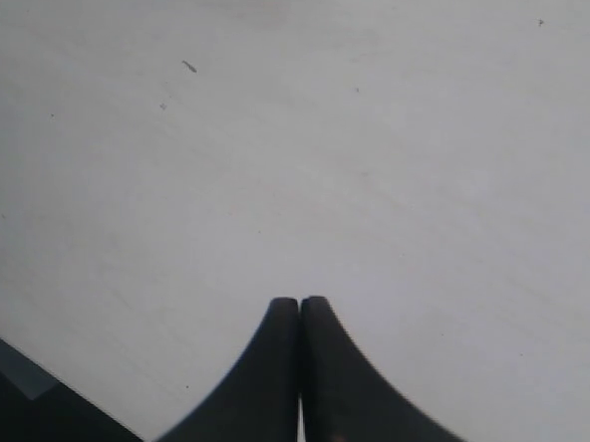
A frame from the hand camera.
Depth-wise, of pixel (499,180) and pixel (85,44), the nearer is pixel (499,180).
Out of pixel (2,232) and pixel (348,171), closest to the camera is pixel (348,171).
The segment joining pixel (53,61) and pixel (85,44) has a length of 2.8 cm.
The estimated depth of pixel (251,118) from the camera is 31.2 cm.
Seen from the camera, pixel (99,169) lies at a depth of 33.3 cm.
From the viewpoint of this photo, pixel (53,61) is 35.7 cm away.
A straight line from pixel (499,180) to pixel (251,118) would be 15.2 cm long.
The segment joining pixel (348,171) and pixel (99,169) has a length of 17.0 cm.
